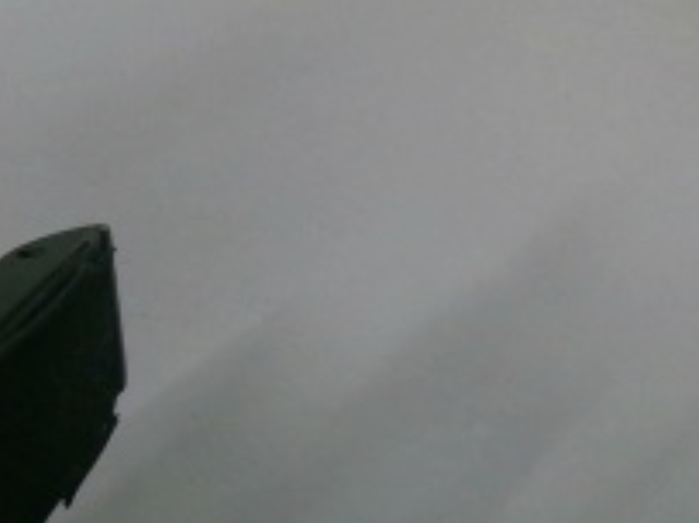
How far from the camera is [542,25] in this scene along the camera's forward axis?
165 mm

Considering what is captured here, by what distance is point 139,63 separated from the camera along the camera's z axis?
157mm

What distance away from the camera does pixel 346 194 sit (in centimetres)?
14.4

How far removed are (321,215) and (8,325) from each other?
77 millimetres

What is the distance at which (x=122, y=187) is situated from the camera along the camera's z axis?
0.143 meters

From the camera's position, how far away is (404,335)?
0.432ft

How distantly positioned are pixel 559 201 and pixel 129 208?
83 millimetres

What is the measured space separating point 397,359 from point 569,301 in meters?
0.034

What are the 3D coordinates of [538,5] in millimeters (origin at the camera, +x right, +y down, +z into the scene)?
(44, -59, 168)

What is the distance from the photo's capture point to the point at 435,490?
12.0 centimetres

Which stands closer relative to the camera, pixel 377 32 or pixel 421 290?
pixel 421 290

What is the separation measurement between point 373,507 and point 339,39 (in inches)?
3.81

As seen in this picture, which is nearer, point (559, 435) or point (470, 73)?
point (559, 435)

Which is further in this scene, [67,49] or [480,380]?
[67,49]

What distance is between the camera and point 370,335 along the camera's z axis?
0.431 feet

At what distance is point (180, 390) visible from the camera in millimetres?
126

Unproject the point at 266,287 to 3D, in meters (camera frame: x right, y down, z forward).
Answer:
(-0.015, 0.004, 0.135)

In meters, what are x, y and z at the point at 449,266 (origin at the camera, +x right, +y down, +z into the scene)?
(0.018, 0.001, 0.138)

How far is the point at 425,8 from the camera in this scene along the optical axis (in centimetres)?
16.6

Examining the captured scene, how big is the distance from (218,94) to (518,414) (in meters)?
0.086

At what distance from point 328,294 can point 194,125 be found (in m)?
0.046
